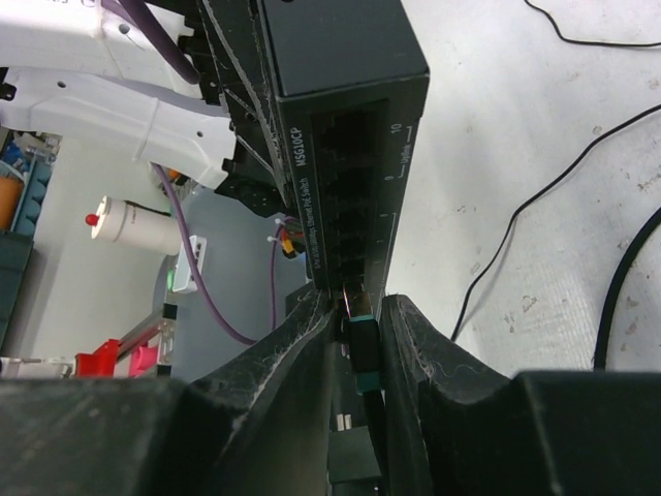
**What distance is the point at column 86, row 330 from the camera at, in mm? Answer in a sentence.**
The point at column 86, row 330 is at a depth of 2221 mm.

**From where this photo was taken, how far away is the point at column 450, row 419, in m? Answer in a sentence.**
The range from the camera to the point at column 450, row 419 is 0.047 m.

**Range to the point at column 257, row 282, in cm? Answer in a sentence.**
The point at column 257, row 282 is at a depth of 67.6 cm.

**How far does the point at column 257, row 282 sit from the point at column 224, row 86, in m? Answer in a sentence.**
The vector from the point at column 224, row 86 to the point at column 257, row 282 has a length of 0.488 m.

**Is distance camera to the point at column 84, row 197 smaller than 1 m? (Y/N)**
N.

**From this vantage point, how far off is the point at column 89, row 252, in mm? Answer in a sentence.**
The estimated depth of the point at column 89, row 252 from the camera is 2387 mm.

